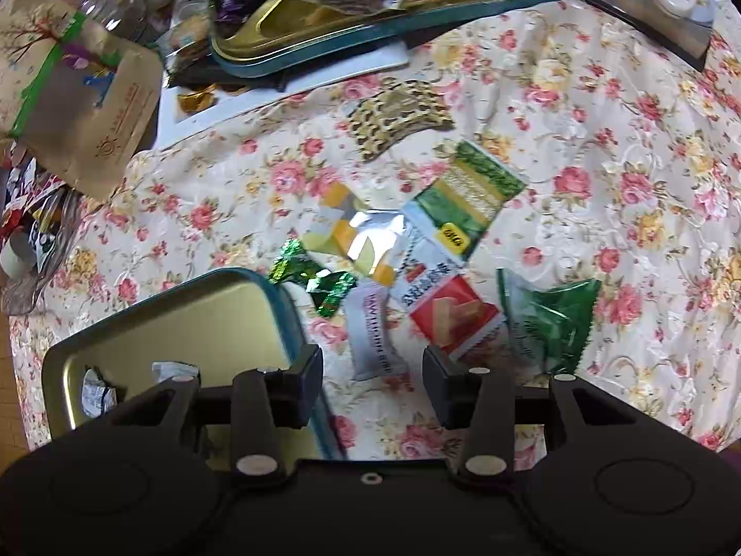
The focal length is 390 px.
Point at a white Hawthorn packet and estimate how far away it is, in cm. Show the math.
Position in the image: (373, 334)
Endpoints: (363, 282), (380, 376)
Apparent size = √((380 − 363)² + (376 − 282)²) = 96 px
True size ≈ 6.1 cm
Distance from the camera = focal length × true size ÷ apparent size = 390 × 6.1 ÷ 96 = 24.8 cm
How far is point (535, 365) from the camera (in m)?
0.225
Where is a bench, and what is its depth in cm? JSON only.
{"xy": [652, 177], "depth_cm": 22.5}
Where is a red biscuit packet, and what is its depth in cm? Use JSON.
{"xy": [456, 316], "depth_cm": 23.3}
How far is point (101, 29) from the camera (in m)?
0.257
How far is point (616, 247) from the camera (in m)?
0.223
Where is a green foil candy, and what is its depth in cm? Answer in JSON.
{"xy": [312, 279], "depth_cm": 25.2}
